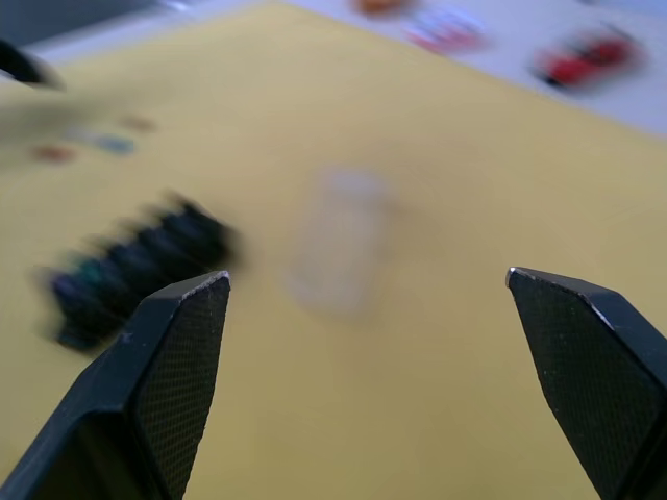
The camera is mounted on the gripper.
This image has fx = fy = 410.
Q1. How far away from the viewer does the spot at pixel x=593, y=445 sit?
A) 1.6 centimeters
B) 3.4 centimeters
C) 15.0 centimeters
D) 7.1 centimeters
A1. D

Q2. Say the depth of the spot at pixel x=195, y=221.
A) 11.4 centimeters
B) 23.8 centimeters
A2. B

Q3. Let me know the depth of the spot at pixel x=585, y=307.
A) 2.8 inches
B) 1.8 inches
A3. A

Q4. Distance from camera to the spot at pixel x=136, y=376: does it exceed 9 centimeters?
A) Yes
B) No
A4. B

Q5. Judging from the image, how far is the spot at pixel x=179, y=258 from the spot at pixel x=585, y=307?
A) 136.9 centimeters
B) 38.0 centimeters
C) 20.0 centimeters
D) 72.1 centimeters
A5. C

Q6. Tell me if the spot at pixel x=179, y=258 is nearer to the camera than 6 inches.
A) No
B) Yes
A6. A

